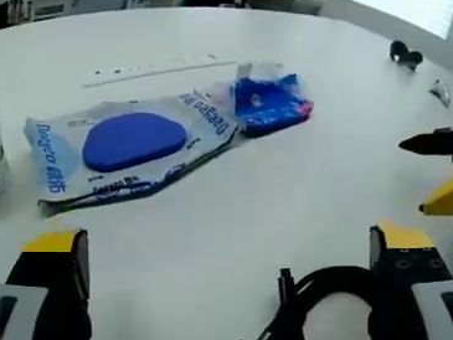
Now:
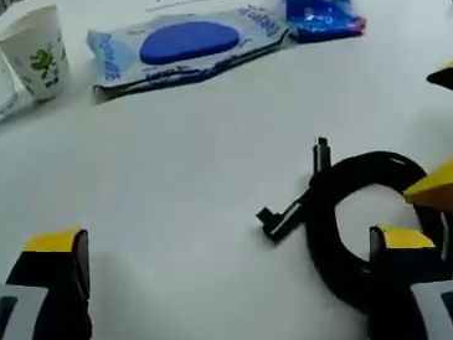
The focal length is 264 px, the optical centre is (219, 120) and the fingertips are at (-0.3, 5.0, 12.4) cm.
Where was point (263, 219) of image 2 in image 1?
out of view
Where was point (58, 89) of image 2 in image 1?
[0, 191]
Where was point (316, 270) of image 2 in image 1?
out of view
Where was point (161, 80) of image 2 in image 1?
[110, 194]
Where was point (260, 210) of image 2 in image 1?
out of view
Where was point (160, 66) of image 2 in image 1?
[107, 175]
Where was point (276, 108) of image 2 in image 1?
[232, 226]
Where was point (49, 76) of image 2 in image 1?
out of view
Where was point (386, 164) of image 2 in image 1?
[346, 276]
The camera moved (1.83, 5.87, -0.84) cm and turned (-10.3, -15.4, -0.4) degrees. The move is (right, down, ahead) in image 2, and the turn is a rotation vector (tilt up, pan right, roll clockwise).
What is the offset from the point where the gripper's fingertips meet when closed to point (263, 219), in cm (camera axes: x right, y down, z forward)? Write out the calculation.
In image 1: out of view, so can't triangulate
Depth by eye ≈ 13.0 cm
Right of the camera ≈ 2.3 cm
Down from the camera ≈ 5.1 cm
From the fingertips = (right, down, depth) − fingertips = (2.3, 5.1, 13.0) − (-0.3, 5.0, 12.4) = (2.6, 0.1, 0.6) cm
Between the fingers? maybe
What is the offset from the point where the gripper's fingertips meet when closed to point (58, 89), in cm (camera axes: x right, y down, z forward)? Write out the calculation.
In image 1: (0, 191)
Lens distortion: too large to triangulate
Depth by eye ≈ 23.1 cm
Right of the camera ≈ -16.4 cm
Down from the camera ≈ -3.2 cm
From the fingertips = (right, down, depth) − fingertips = (-16.4, -3.2, 23.1) − (-0.3, 5.0, 12.4) = (-16.1, -8.2, 10.7) cm
Between the fingers? no
